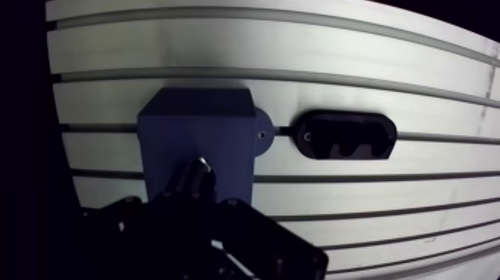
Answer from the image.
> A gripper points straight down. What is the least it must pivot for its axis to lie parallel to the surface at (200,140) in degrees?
around 89°
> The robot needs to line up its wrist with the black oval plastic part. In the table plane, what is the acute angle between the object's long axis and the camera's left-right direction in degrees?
around 9°
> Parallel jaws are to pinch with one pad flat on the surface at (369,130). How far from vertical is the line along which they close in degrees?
around 74°
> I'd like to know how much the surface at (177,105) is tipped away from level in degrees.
around 90°
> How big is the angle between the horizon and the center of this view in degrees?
around 65°
